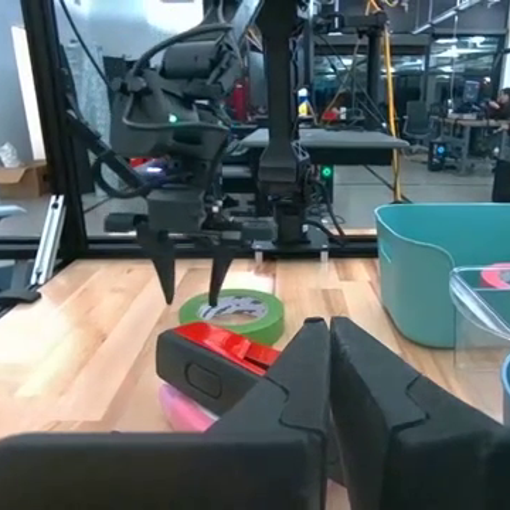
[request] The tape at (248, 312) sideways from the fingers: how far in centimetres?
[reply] Estimate: 5.6 cm to the left.
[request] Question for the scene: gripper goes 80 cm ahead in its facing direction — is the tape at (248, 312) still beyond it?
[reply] Nope.
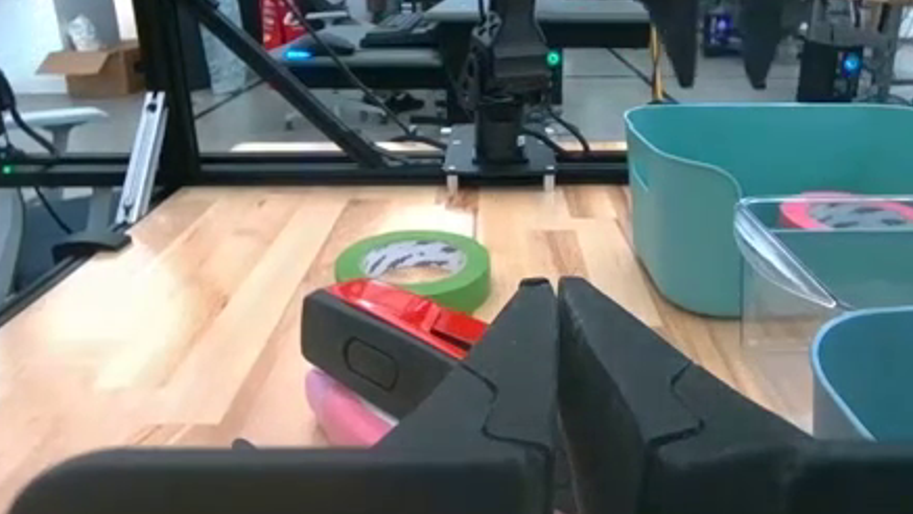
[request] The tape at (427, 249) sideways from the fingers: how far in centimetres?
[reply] Estimate: 6.6 cm to the left.
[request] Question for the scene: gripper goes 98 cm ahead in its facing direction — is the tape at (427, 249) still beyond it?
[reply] Nope.
